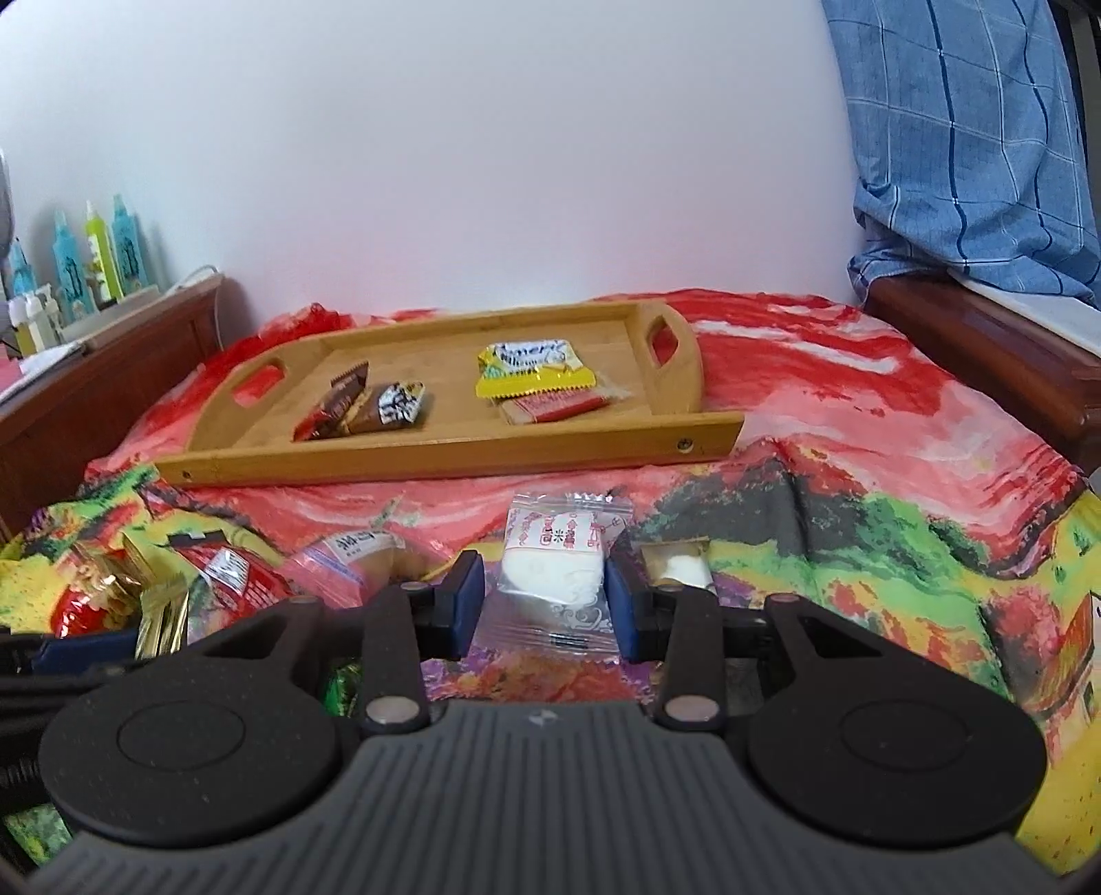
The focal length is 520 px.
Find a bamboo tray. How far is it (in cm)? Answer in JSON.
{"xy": [460, 436], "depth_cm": 26.6}
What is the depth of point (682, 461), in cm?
26.4
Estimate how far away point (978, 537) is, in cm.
18.8
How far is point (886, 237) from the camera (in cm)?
50.8
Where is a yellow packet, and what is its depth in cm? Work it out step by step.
Pixel: (548, 365)
Edge pixels: (481, 373), (580, 361)
Apparent size = sqrt((580 - 481)^2 + (373 - 361)^2) = 100 px
Actual size ≈ 6.7 cm
Depth = focal length * actual size / apparent size = 520 * 6.7 / 100 = 34.8 cm
